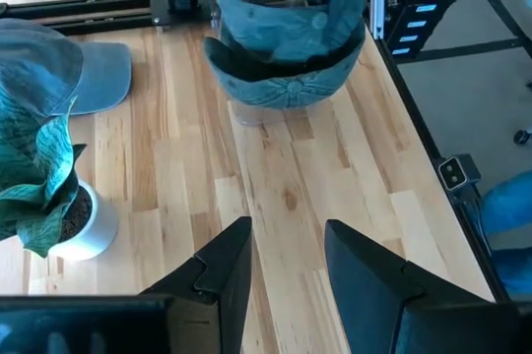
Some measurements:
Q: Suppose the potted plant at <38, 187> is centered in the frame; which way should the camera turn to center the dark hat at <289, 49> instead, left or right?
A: right
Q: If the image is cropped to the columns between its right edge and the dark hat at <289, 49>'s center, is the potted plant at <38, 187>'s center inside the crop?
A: no
